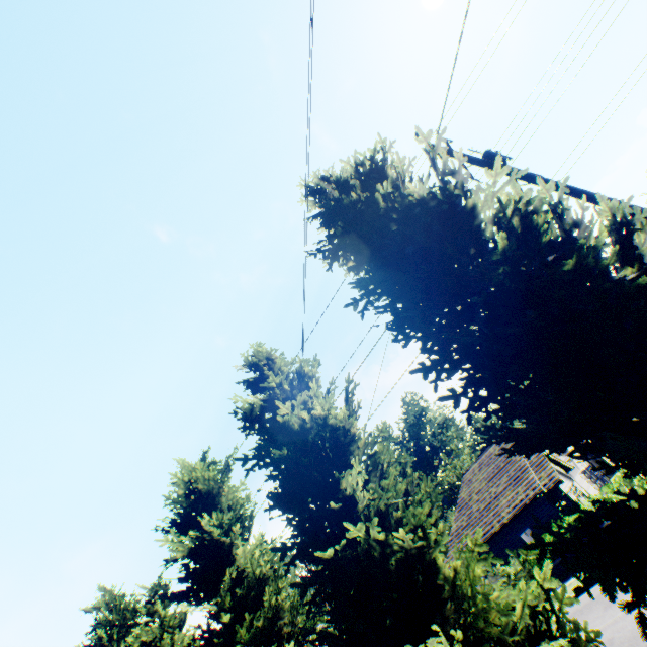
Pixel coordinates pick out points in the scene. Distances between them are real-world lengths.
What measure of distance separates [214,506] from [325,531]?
21.1 feet

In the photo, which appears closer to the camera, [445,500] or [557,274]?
[557,274]

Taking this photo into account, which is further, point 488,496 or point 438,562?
point 488,496

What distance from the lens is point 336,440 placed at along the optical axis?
7.84 meters

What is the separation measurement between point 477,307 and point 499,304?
0.34m

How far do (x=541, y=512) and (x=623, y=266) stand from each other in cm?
2349

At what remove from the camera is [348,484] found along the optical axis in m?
6.95

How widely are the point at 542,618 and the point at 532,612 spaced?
0.16m

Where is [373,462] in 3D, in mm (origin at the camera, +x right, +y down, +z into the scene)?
(1213, 3369, 7840)

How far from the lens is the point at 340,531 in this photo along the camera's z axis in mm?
6895

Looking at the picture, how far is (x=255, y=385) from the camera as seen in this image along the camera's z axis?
9.80m

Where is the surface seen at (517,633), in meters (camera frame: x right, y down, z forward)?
(3.16, 5.06, 5.28)

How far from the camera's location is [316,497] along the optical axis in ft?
23.3

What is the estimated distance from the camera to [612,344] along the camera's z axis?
3869mm

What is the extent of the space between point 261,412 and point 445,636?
221 inches

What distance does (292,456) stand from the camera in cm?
727

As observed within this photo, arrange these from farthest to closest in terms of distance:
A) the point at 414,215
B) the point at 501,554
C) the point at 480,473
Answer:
the point at 480,473 → the point at 501,554 → the point at 414,215

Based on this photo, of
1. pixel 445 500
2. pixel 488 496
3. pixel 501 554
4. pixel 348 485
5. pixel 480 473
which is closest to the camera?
pixel 348 485

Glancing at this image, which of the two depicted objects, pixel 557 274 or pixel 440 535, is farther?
pixel 440 535

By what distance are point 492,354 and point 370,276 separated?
3.11 metres

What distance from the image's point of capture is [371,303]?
7.73 meters

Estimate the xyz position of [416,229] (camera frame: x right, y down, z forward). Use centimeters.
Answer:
(168, -170, 588)

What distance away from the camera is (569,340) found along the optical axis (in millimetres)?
4281
